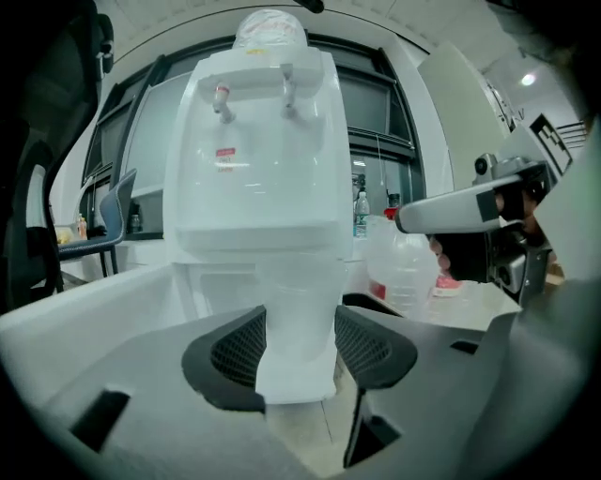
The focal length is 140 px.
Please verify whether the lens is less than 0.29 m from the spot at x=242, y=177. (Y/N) Y
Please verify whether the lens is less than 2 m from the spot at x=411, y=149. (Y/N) Y
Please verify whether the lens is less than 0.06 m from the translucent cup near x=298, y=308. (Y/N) N
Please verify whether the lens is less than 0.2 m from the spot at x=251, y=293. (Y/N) N
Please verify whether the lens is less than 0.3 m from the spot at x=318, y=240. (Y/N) Y
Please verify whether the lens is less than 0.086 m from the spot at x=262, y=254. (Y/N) N
